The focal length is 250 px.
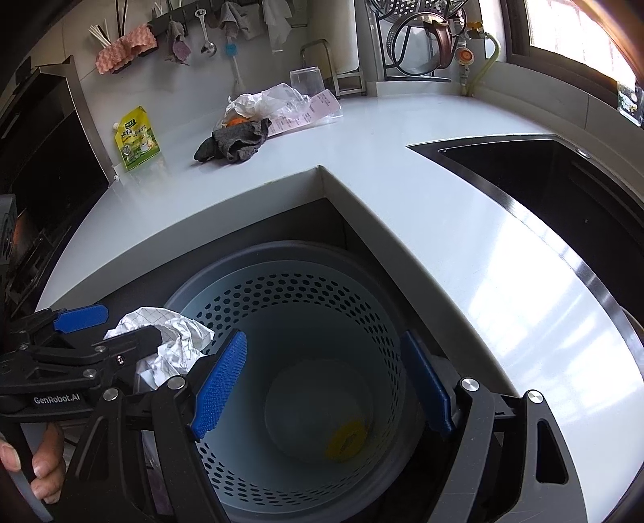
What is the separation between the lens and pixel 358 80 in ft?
1.503

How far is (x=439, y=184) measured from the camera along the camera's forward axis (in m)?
0.169

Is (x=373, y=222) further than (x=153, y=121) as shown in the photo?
No

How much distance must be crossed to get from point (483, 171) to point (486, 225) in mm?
185

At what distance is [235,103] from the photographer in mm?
317

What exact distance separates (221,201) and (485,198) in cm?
22.4

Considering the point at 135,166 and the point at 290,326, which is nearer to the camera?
the point at 290,326

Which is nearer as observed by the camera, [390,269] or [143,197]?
[390,269]

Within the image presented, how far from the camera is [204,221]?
0.214 m

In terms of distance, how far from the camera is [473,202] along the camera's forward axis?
15.0cm

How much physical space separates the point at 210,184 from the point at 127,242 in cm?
11.4

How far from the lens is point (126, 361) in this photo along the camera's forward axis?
0.322 feet

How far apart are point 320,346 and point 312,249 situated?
0.182 meters

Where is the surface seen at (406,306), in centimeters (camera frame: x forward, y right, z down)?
(17.3, 6.0, 2.4)

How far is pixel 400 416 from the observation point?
0.135m

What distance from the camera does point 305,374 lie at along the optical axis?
15.61 inches

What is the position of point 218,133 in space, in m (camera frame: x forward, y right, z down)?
(0.292, -0.152, -0.204)
